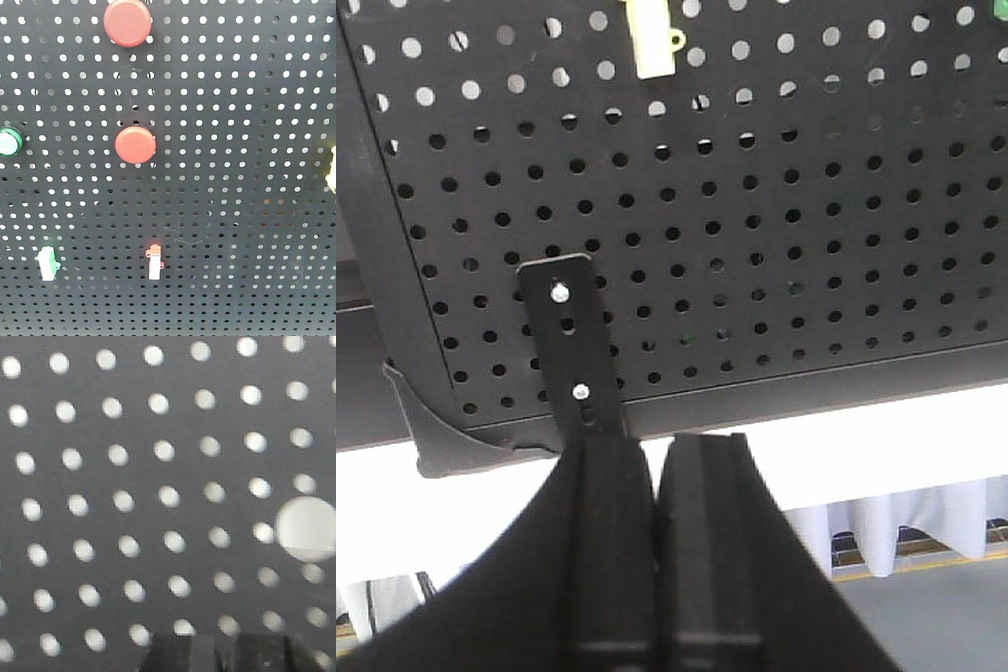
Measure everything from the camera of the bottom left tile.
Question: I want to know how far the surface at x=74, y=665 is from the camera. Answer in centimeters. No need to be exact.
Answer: It's roughly 20 centimeters from the lens.

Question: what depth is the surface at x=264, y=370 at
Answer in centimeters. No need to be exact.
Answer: The camera is 19 centimeters from the surface at x=264, y=370.

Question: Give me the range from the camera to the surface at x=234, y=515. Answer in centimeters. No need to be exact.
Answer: Maybe 20 centimeters.

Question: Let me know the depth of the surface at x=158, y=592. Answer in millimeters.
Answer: It's roughly 193 millimeters from the lens.

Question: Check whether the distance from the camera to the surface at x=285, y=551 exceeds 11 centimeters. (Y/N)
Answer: Y

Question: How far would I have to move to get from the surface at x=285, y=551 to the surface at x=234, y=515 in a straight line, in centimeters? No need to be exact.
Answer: Roughly 2 centimeters.

